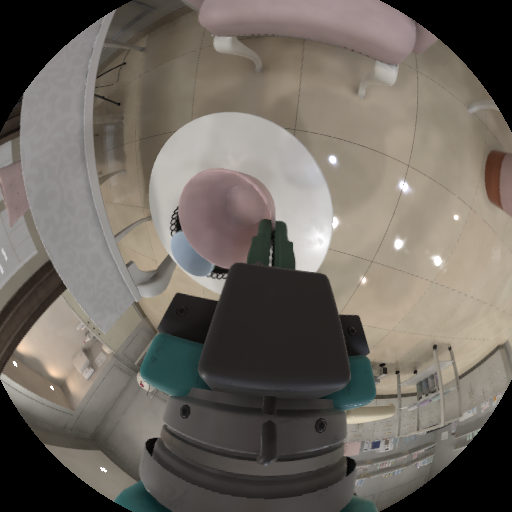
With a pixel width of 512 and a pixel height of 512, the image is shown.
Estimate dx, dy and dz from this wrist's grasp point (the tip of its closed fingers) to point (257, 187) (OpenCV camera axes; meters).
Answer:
(-0.015, -0.028, -0.034)

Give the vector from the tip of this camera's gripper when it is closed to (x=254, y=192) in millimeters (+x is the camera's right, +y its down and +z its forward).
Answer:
(-18, -49, 33)

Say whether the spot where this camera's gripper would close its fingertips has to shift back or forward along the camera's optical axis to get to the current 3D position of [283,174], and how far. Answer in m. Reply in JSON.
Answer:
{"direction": "forward", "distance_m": 0.102}

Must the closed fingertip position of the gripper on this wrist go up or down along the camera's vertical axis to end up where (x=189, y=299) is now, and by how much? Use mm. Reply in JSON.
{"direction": "down", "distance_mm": 45}

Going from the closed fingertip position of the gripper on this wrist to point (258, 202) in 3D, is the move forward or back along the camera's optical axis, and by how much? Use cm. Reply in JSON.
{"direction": "forward", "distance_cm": 3.9}

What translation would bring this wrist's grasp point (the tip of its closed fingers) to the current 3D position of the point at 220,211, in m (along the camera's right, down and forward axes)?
(-0.064, -0.032, 0.055)

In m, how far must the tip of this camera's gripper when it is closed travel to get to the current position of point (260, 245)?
0.05

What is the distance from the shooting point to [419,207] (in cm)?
49.6

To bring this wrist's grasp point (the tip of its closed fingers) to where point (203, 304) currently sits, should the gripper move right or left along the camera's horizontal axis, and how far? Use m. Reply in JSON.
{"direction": "left", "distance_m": 0.037}

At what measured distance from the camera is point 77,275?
26.7 cm

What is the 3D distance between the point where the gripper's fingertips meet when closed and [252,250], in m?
0.06

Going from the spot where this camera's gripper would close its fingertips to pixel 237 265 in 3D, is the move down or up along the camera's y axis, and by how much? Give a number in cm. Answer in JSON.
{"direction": "down", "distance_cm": 3.1}

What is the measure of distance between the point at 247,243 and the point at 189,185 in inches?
3.93

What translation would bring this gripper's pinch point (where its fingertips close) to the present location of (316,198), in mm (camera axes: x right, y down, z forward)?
(88, -71, 106)

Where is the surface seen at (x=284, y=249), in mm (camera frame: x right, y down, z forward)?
(20, -5, 118)

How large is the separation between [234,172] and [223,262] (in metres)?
0.10

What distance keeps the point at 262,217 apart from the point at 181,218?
99 millimetres

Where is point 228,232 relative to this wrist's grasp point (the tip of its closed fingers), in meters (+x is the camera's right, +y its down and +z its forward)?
(-0.053, -0.004, 0.060)

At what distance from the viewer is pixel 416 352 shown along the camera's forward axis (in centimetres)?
95.2

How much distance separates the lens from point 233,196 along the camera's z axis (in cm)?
21.0
